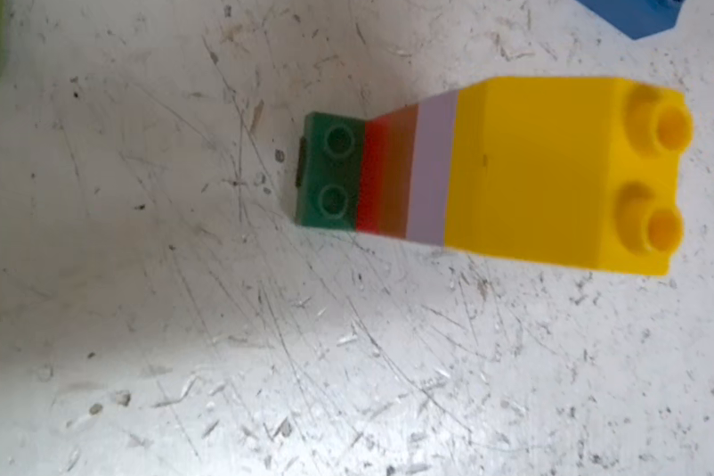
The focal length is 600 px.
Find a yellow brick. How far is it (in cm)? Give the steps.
Location: (564, 157)
Opposite edges: (451, 159), (677, 180)
Size in the image = √((677 − 451)² + (180 − 159)²) = 227 px
Actual size ≈ 4.2 cm
Distance = focal length × actual size / size in the image = 600 × 4.2 / 227 = 11.1 cm
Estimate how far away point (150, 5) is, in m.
0.16
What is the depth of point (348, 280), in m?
0.18
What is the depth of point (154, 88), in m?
0.17
